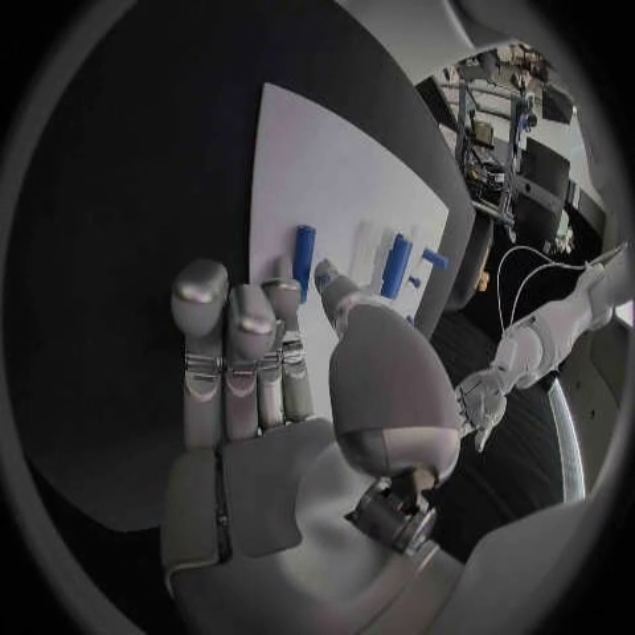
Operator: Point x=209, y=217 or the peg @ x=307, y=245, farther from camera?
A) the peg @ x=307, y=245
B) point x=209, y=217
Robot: A
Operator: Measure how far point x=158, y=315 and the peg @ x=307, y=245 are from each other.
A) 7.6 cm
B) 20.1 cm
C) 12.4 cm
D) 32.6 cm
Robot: C
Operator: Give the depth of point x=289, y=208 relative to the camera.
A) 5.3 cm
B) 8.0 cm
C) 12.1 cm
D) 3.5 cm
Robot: C
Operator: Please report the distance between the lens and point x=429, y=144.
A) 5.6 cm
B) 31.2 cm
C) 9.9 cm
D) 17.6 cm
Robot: D
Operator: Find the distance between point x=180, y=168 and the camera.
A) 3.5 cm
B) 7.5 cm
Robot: B
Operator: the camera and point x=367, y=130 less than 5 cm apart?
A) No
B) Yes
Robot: A
